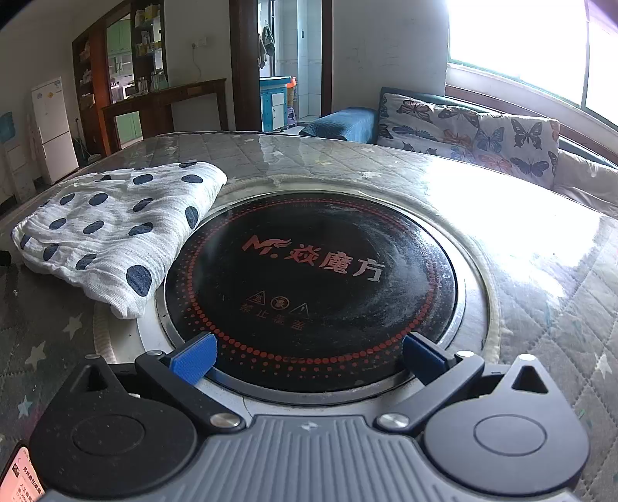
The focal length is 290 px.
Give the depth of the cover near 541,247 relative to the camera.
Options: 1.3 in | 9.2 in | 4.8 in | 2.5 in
9.2 in
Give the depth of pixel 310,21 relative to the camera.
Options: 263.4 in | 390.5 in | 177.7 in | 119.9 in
119.9 in
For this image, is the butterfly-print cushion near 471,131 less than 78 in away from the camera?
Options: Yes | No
Yes
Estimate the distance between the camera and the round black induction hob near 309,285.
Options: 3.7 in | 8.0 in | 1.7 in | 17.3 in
8.0 in
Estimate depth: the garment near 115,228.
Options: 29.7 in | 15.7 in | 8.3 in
8.3 in
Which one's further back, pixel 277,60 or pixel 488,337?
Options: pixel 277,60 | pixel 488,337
pixel 277,60
